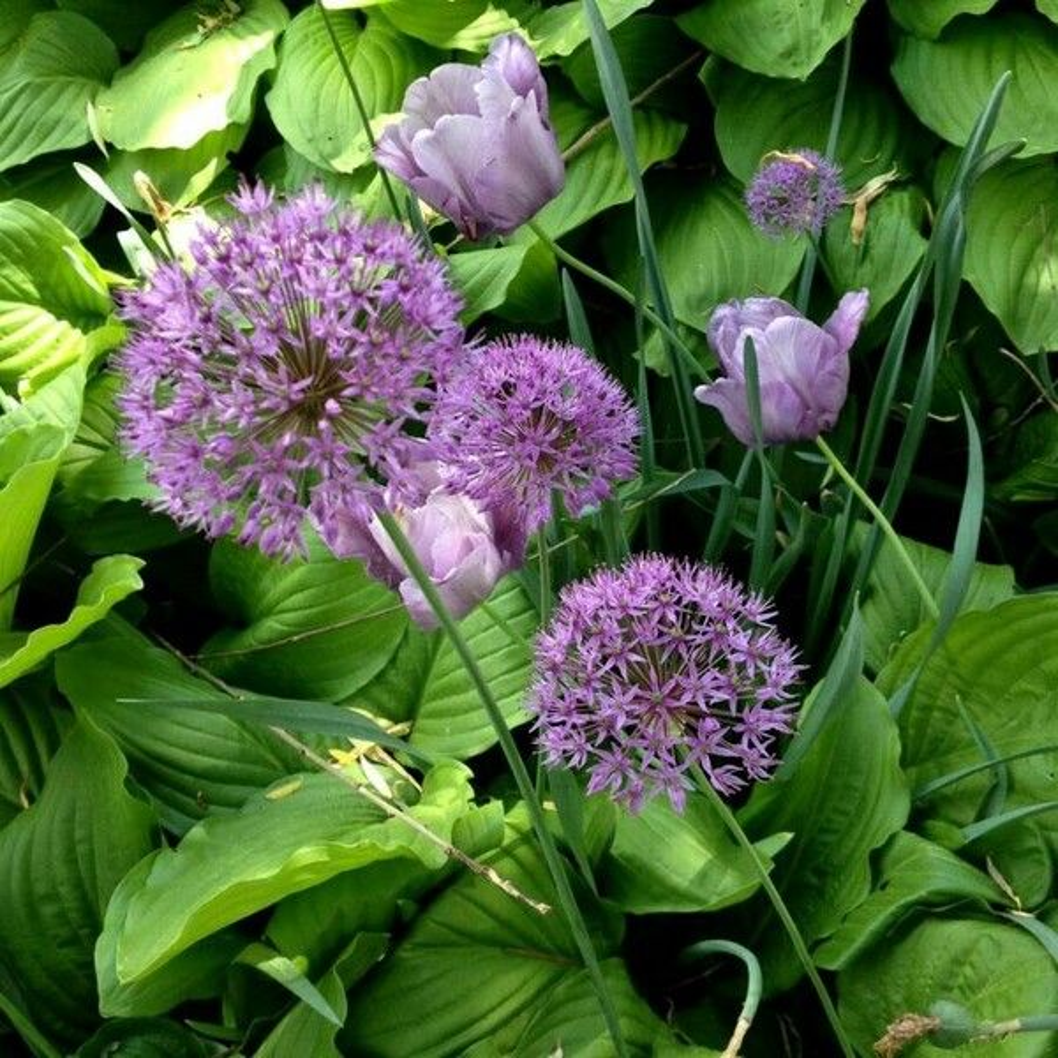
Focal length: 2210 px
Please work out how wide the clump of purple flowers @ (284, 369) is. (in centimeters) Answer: Probably around 10.9 centimeters.
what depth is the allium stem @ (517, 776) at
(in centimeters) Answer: The camera is 70.0 centimeters from the allium stem @ (517, 776).
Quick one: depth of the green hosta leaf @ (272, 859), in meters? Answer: 0.858 meters, roughly.
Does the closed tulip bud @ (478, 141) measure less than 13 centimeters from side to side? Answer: Yep.
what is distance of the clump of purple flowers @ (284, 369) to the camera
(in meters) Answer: The depth is 0.663 meters.
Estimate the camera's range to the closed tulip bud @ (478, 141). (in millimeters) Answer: That's 803 millimeters.
